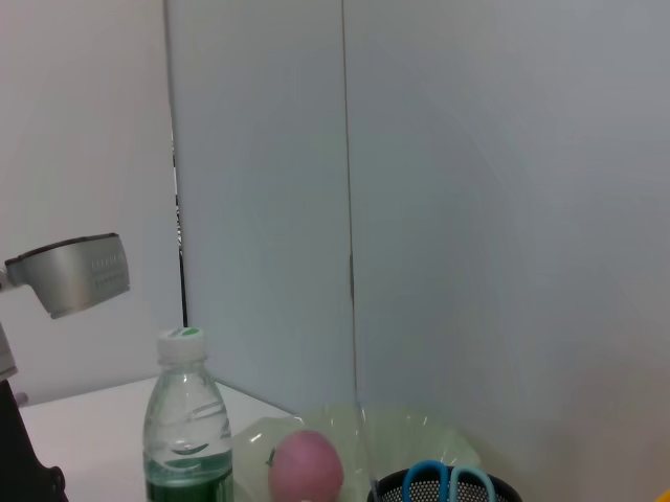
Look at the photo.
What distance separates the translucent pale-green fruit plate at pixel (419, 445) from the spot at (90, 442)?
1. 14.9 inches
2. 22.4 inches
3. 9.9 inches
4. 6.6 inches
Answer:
1.
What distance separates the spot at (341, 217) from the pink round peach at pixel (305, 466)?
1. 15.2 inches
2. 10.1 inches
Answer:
2.
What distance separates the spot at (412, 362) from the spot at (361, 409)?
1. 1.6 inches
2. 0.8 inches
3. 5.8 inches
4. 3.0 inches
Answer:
4.
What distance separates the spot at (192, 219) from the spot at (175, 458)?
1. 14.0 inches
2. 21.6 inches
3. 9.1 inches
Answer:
2.
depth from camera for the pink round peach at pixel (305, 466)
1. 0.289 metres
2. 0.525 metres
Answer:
2.
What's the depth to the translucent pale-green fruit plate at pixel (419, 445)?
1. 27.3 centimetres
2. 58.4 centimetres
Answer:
2.
